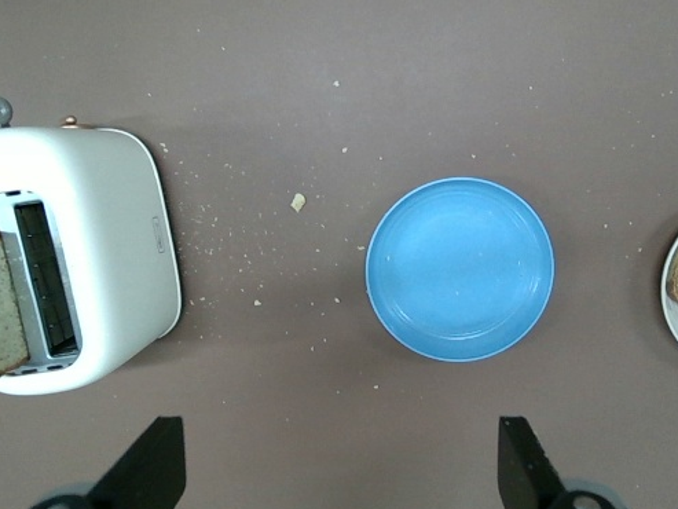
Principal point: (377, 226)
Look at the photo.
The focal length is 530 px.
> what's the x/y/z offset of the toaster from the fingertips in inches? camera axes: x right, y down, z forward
(-9.2, -3.4, 10.1)
